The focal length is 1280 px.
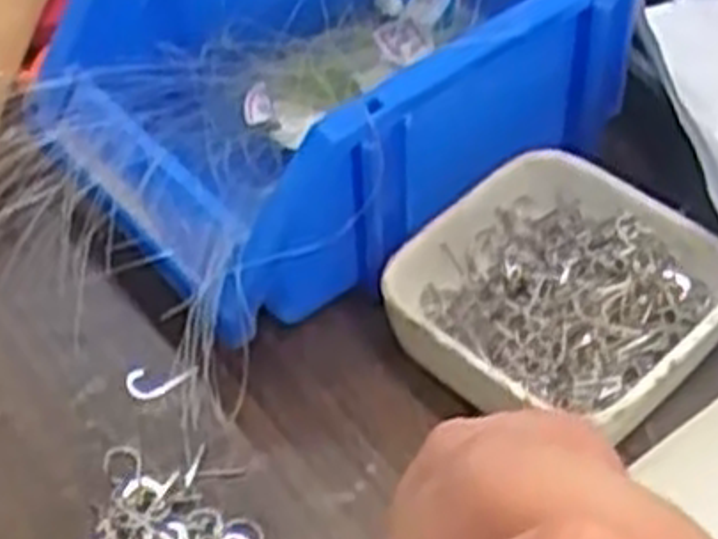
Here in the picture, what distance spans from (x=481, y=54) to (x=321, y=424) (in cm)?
11.5

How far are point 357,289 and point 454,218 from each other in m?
0.040

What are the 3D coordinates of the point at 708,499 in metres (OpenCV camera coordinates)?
(0.090, 0.059, 0.333)

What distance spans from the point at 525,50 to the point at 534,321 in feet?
0.256

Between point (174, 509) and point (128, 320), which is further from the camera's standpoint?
point (128, 320)

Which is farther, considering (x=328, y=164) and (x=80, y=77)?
(x=80, y=77)

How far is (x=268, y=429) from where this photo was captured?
1.218 feet

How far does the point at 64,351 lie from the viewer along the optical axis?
395 mm

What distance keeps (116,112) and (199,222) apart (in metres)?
0.051

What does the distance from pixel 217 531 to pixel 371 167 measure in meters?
0.107

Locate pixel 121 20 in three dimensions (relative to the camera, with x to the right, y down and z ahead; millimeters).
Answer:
(-75, -79, 403)

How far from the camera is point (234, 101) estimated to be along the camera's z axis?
40.8 cm

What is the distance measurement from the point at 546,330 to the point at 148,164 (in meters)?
0.127

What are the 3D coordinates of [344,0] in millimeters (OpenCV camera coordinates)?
(-5, -98, 467)

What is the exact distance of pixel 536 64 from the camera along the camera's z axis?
0.376m

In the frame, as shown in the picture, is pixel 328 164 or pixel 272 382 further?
pixel 272 382

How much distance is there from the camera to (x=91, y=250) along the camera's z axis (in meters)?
0.381

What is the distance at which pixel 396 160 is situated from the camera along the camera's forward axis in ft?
1.160

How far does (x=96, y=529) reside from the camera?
0.348 metres

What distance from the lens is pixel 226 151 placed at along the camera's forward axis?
400mm

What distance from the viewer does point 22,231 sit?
0.379 m
